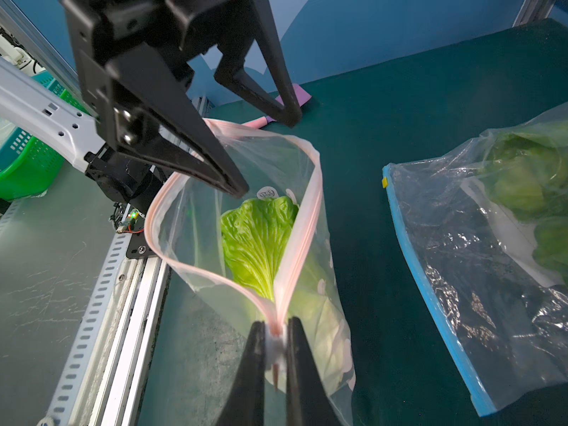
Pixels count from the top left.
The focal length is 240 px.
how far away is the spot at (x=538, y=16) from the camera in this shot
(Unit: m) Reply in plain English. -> The spot at (x=538, y=16) appears at a camera distance of 0.483 meters.
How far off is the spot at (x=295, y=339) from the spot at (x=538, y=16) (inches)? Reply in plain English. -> Measured in 3D, the distance from the spot at (x=538, y=16) to the spot at (x=295, y=339) is 29.2 inches.
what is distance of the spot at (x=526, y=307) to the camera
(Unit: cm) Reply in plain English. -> The z-distance from the camera to the spot at (x=526, y=307) is 23.4 centimeters.
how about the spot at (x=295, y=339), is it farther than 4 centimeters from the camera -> Yes
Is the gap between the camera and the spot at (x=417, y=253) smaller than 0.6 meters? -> Yes
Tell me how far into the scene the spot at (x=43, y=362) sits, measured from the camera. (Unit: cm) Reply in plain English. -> Relative to the camera, the spot at (x=43, y=362) sits at a depth of 34.3 centimeters.
